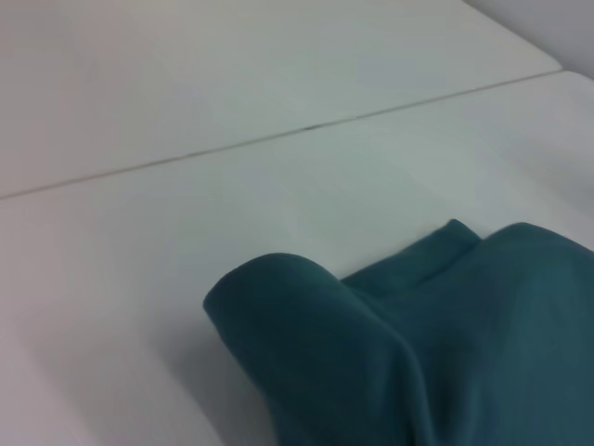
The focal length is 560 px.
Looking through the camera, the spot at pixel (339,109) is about 48 centimetres away.
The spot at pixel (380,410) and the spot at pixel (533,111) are 47 centimetres apart.
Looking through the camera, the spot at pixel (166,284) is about 29 centimetres away.
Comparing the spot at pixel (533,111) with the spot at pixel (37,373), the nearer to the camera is the spot at pixel (37,373).
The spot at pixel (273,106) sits 45 centimetres from the camera.
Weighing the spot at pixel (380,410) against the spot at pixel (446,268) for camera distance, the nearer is the spot at pixel (380,410).
